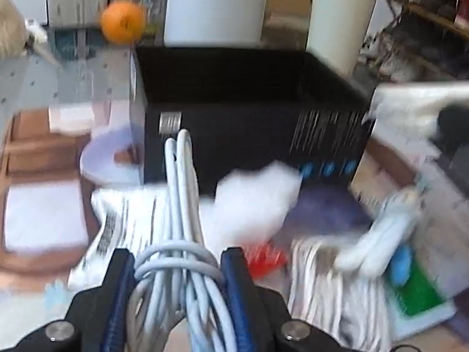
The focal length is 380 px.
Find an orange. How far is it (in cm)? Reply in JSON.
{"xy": [121, 21], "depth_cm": 48.7}
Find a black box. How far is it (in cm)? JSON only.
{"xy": [251, 110], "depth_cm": 23.3}
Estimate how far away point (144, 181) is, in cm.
25.3
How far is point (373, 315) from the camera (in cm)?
17.0
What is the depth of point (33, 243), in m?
0.226
